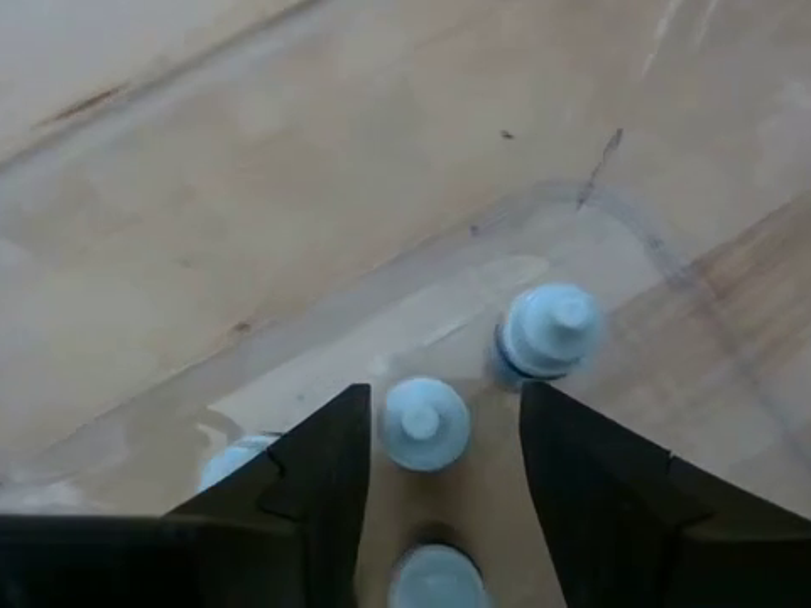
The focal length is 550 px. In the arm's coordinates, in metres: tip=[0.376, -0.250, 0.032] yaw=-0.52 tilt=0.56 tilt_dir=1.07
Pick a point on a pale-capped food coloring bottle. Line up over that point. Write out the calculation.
Pale-capped food coloring bottle: at (423, 421)
Spot straight below the gripper: (429, 404)
Error right in the picture ≈ -0.001 m
Error up in the picture ≈ -0.004 m
Picture right, in the arm's axes = (cos(yaw), sin(yaw)) = (cos(-0.52), sin(-0.52)) = (0.868, -0.497)
Picture up, in the arm's axes = (-sin(yaw), cos(yaw)) = (0.497, 0.868)
Move = error right × picture right + error up × picture up = -0.001 × (0.868, -0.497) + (-0.004) × (0.497, 0.868) = (-0.003, -0.003) m
Goal = tip + move = (0.376, -0.250) + (-0.003, -0.003) = (0.373, -0.253) m
Length of the move = √((-0.003)² + (-0.003)²) = 0.004 m
Lined up before the move (within 0.02 m)? 0.004 < 0.02, so yes
